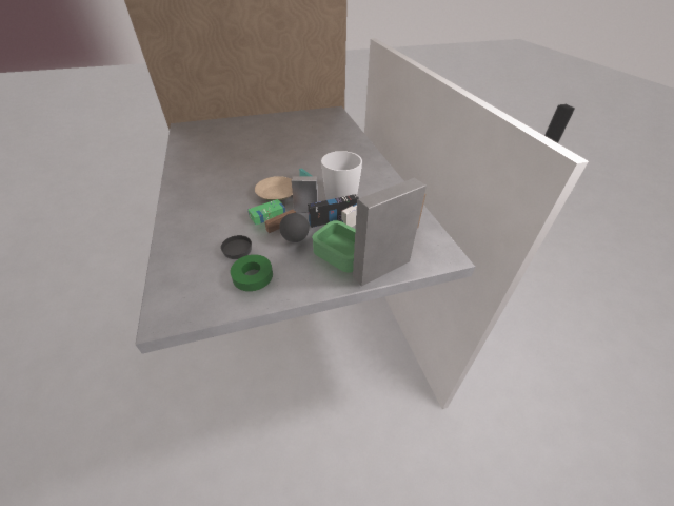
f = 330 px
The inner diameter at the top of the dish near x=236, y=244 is 0.05 m.
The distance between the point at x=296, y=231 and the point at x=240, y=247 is 0.11 m.
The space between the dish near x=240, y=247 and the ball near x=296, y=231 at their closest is 0.06 m.
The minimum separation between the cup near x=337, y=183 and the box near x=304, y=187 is 0.02 m.
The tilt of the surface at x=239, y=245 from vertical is 89 deg.
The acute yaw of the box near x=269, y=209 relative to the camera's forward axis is 57 deg.
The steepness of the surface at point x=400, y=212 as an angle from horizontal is 90 deg.
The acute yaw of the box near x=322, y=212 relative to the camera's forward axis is 69 deg.
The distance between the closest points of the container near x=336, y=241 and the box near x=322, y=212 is 0.03 m.
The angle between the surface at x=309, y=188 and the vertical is 0 deg.
